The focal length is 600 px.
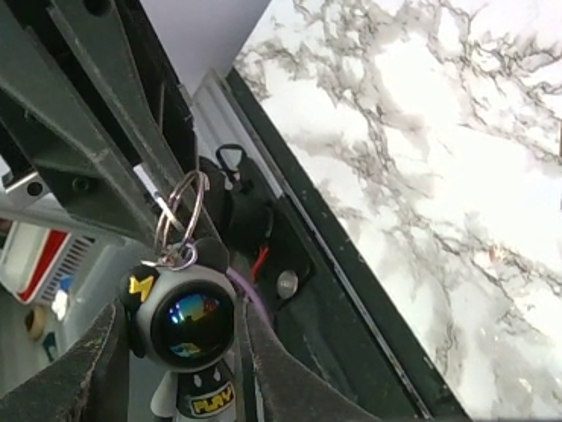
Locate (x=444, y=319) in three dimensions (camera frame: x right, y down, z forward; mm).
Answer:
(127, 85, 482)

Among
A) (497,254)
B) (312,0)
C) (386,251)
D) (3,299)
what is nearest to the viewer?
(497,254)

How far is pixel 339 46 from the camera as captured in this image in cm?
65.6

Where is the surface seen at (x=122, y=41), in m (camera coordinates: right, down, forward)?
(-0.047, -0.050, 0.174)

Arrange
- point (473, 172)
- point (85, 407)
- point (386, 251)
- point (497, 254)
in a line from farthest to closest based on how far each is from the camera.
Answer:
point (386, 251) → point (473, 172) → point (497, 254) → point (85, 407)

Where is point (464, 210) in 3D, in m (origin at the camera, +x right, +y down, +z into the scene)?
(0.144, 0.000, 0.493)

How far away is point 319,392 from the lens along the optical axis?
0.09 m

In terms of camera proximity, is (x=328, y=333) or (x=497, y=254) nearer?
(x=497, y=254)

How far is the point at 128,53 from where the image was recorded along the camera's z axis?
17.4 cm

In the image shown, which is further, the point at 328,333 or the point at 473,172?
the point at 328,333

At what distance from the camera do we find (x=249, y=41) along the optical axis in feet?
2.61

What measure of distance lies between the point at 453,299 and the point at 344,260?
0.13m

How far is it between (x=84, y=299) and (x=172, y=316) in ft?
3.14

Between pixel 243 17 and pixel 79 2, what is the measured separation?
672 millimetres

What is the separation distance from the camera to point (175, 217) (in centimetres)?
15.7

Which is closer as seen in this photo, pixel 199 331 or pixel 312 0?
pixel 199 331

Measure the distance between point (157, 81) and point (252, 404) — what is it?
0.511ft

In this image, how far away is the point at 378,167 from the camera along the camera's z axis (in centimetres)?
57.1

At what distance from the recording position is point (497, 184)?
47.7 centimetres

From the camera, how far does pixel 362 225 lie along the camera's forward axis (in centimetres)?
57.1

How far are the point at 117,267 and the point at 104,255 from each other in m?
0.06

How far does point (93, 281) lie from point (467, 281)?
2.313ft

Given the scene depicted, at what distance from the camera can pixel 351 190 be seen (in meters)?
0.59
